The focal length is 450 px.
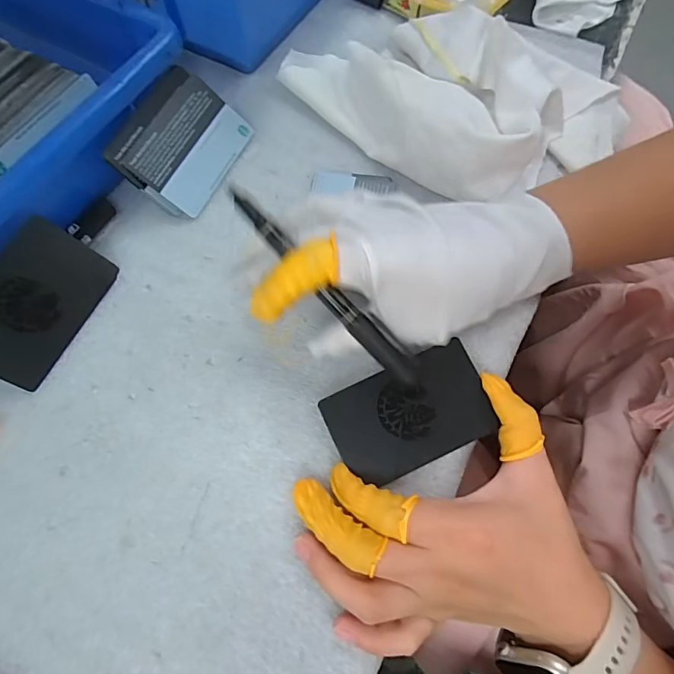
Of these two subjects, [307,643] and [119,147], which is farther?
[119,147]

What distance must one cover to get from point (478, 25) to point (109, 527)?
382 millimetres

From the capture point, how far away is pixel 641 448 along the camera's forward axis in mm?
294

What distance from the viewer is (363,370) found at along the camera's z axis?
0.26 metres

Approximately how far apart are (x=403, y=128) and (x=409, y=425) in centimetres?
18.9

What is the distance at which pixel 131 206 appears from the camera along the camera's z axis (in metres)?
0.30

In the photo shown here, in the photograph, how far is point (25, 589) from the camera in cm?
22.0

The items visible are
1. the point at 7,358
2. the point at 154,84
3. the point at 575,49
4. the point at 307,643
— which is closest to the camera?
the point at 307,643

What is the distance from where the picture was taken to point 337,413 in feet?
0.79

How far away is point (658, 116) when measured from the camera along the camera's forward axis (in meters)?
0.42

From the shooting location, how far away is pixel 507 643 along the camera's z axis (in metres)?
0.22

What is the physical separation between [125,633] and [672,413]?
0.31 m

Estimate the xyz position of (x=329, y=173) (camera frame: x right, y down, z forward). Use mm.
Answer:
(-5, -115, 311)

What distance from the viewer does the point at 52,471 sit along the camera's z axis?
0.24m

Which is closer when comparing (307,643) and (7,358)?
(307,643)

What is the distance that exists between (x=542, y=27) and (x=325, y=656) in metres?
0.46

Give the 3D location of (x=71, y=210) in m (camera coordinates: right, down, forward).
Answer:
(-0.167, -0.080, 0.280)

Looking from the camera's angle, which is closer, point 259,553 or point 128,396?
point 259,553

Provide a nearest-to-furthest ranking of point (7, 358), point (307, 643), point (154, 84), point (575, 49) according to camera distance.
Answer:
point (307, 643) → point (7, 358) → point (154, 84) → point (575, 49)

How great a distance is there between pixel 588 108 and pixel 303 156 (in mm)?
207

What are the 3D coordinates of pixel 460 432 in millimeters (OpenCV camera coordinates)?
(65, 50, 235)

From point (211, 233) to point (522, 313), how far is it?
0.673 ft

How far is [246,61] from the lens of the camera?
34.1 centimetres
